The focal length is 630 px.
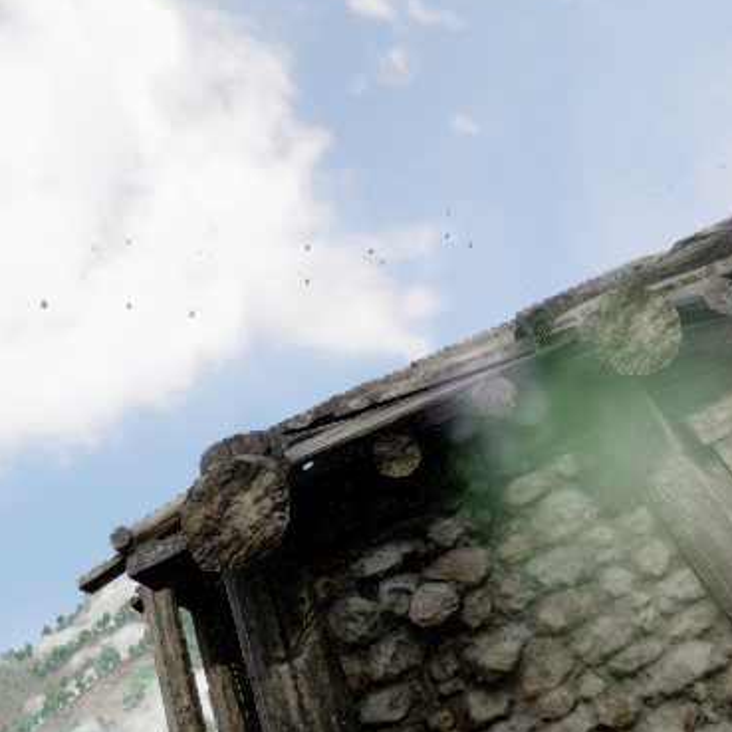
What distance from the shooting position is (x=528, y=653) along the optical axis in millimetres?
3545

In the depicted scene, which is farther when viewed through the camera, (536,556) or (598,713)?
(536,556)

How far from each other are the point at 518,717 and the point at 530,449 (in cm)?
159

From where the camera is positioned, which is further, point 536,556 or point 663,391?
point 663,391

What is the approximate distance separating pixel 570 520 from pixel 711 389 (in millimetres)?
1585

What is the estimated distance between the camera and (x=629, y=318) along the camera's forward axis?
12.2 feet

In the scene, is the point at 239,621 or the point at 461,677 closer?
the point at 461,677

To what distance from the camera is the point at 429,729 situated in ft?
11.1

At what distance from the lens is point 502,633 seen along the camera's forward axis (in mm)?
3620

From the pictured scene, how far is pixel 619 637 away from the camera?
139 inches

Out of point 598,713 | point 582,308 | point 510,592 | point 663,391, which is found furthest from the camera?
point 663,391

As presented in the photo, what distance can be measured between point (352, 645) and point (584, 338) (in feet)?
7.51

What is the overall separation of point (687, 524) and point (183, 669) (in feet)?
22.8

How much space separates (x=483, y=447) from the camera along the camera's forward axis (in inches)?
168

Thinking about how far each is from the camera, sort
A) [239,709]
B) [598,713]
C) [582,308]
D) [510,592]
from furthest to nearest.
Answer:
[239,709]
[582,308]
[510,592]
[598,713]

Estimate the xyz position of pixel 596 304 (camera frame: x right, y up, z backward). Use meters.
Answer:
(1.43, 0.38, -3.81)

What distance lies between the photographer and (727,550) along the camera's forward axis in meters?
3.58

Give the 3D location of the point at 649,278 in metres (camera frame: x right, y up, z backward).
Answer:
(3.03, 0.93, -6.51)

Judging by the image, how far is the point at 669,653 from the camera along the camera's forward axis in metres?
3.45

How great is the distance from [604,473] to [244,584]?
235 centimetres

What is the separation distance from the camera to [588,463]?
4111mm

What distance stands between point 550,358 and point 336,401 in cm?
574

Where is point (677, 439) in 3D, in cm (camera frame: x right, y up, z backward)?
(204, -47, -399)
